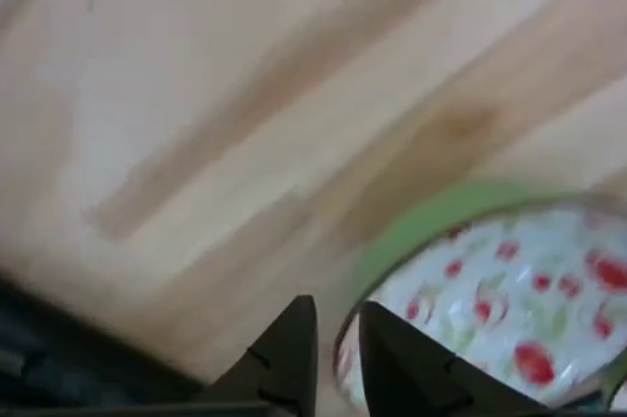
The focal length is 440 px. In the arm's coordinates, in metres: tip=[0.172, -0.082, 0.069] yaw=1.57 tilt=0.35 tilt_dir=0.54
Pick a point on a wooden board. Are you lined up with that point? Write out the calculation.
Wooden board: at (167, 156)
Spot straight below the gripper: (292, 172)
Gap right in the image ~ -0.044 m
Gap up in the image ~ 0.012 m
Image right, in the arm's axes = (cos(yaw), sin(yaw)) = (cos(1.57), sin(1.57)) = (0.001, 1.000)
Image up, in the arm's axes = (-sin(yaw), cos(yaw)) = (-1.000, 0.001)
Move = gap right * image right + gap up * image up = -0.044 * (0.001, 1.000) + 0.012 * (-1.000, 0.001) = (-0.012, -0.044) m
Target = tip + move = (0.172, -0.082) + (-0.012, -0.044) = (0.160, -0.126) m
Length of the move = sqrt((-0.012)**2 + (-0.044)**2) = 0.046 m
Lined up (within 0.02 m)? 0.046 >= 0.02, so no
